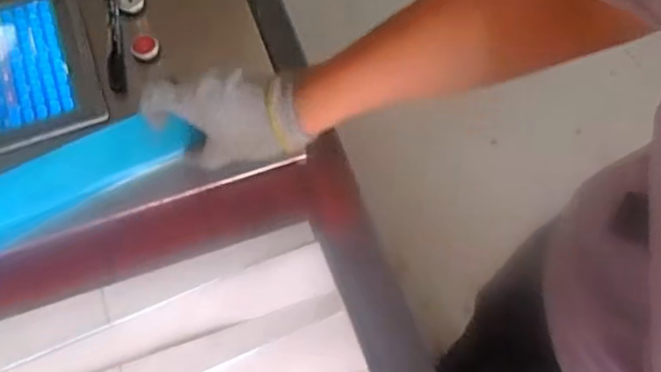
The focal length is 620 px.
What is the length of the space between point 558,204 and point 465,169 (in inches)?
4.31

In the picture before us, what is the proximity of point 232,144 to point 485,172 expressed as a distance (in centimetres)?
33.9

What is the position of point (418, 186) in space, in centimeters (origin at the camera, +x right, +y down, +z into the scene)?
(10.1, 0.0, 71.2)

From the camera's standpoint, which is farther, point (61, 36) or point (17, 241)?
point (61, 36)

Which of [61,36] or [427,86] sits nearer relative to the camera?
[427,86]

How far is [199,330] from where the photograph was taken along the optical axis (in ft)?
1.796

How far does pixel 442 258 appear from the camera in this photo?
70.6 cm

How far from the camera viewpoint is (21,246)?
569mm

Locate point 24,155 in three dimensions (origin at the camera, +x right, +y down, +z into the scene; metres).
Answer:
(-0.311, -0.031, 0.618)

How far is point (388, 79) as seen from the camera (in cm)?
44.0

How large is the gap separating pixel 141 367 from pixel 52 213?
0.534ft

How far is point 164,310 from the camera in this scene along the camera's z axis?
1.806ft

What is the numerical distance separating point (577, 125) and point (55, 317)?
0.564m

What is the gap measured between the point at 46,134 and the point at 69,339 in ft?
0.697

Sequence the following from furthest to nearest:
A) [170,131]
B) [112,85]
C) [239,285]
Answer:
1. [112,85]
2. [239,285]
3. [170,131]

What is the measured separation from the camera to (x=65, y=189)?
547 millimetres

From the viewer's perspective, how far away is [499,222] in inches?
27.82

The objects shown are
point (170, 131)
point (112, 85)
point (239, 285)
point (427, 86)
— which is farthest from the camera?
point (112, 85)

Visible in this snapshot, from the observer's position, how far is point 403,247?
2.316 feet

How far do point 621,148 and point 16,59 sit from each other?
2.164 feet

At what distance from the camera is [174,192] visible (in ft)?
1.915

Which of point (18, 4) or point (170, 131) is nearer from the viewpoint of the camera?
point (170, 131)

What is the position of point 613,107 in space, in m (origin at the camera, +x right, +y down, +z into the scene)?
(0.299, -0.082, 0.664)
